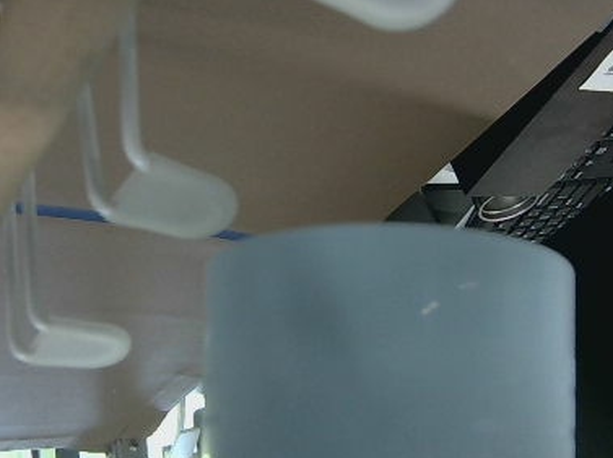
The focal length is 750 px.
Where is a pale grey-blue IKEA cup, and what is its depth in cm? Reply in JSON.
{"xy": [387, 426], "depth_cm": 9.5}
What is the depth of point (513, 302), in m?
0.102
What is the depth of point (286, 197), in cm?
46.6
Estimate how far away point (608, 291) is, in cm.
50.0
